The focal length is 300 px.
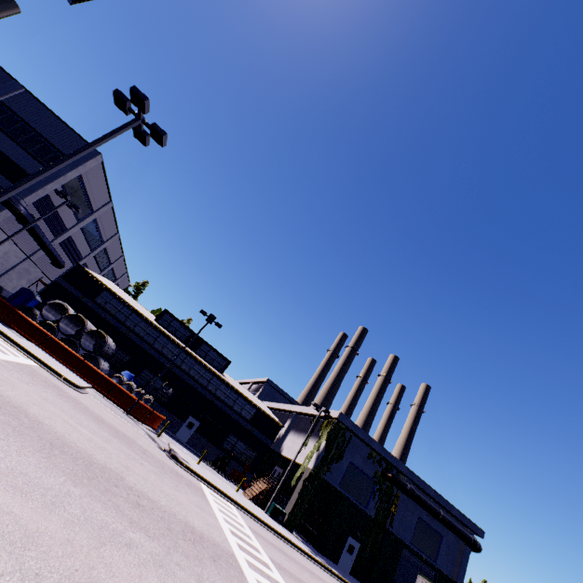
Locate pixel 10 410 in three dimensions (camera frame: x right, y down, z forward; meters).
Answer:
(-8.32, 3.53, 8.84)

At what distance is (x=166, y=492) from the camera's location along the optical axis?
475 inches

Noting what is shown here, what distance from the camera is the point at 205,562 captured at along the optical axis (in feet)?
27.7

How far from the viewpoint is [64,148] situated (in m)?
26.6

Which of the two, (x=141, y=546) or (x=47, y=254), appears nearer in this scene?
(x=141, y=546)

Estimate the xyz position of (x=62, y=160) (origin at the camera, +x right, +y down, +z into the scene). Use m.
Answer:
(-7.89, -4.49, 10.37)

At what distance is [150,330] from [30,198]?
16104 mm

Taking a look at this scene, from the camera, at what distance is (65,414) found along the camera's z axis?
12.3 meters

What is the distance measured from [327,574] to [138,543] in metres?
20.5

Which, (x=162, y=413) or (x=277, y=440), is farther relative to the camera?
(x=277, y=440)

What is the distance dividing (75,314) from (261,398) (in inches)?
1520

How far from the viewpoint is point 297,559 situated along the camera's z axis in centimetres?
1815

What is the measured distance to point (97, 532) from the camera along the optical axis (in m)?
6.13

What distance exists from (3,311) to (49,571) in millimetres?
25180

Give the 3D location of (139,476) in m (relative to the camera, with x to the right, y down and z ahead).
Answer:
(-5.92, 7.20, 11.53)

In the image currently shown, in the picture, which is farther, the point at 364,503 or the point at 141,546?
the point at 364,503

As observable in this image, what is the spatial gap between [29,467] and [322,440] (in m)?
26.1

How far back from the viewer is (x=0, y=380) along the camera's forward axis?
10634 millimetres

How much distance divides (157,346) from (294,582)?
2661cm

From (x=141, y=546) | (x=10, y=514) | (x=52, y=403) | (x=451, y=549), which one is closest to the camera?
(x=10, y=514)

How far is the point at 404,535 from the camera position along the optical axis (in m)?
29.5

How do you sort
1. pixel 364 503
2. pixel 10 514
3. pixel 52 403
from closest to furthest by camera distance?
pixel 10 514
pixel 52 403
pixel 364 503

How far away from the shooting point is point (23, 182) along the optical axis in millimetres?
9698
